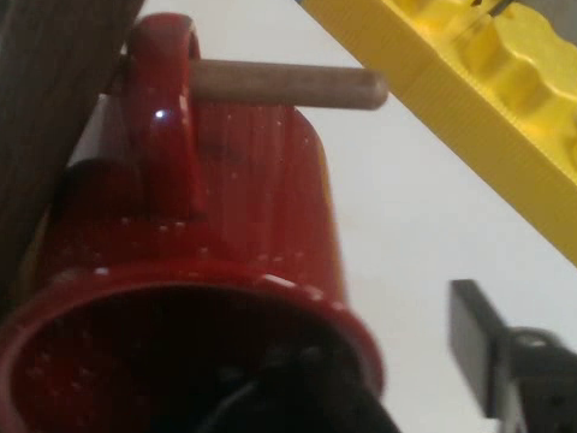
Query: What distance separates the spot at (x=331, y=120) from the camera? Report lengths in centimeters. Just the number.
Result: 43.0
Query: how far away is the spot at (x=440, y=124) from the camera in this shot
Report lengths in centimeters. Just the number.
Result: 76.4
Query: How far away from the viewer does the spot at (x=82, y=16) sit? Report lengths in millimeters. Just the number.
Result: 147
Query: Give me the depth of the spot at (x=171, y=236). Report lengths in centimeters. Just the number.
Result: 15.4
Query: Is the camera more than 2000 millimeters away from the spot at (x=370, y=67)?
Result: Nope
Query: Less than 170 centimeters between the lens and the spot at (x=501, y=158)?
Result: Yep
